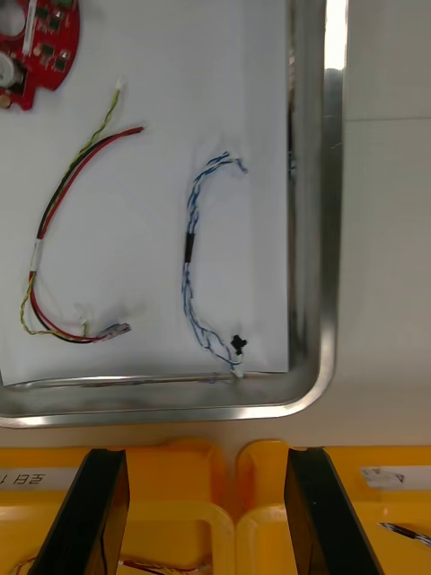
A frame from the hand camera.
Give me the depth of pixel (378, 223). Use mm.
229 mm.
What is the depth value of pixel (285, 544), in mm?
316 mm.
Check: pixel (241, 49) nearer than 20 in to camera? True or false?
True.
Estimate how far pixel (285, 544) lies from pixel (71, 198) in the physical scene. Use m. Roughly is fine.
0.34 m.
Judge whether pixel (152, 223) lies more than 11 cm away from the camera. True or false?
True.
